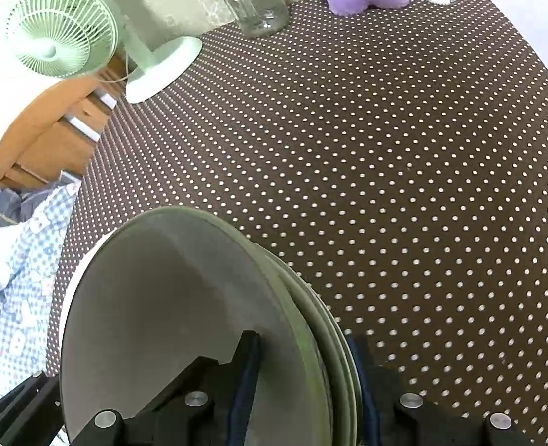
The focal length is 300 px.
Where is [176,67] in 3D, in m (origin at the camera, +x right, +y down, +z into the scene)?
(-0.167, -0.264, 0.449)

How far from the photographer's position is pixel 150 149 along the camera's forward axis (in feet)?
1.26

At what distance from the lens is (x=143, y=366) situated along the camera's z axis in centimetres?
12.1

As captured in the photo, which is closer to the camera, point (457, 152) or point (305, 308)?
point (305, 308)

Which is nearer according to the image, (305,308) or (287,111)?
(305,308)

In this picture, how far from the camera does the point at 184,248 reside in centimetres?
10.7

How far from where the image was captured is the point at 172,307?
12.2cm

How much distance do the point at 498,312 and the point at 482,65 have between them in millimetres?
272

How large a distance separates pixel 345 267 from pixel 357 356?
134 mm

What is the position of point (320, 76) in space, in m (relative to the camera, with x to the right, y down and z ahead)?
(0.049, -0.169, 0.319)

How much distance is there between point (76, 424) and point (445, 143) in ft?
1.04

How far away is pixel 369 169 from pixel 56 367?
1.485ft

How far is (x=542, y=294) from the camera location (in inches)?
6.01

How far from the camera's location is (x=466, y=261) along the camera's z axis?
0.613 feet

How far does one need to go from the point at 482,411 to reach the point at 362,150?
0.759 feet

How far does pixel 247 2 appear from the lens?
33.9cm

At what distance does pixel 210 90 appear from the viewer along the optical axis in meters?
0.39

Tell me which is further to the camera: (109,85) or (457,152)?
(109,85)

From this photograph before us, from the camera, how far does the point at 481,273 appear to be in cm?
17.9

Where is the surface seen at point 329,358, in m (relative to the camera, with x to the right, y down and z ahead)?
(0.016, 0.039, 0.080)

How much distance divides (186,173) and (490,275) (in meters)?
0.31

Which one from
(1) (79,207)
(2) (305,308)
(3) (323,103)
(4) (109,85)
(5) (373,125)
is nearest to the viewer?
(2) (305,308)

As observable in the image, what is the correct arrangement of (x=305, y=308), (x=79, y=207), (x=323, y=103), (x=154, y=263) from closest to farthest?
1. (x=305, y=308)
2. (x=154, y=263)
3. (x=323, y=103)
4. (x=79, y=207)
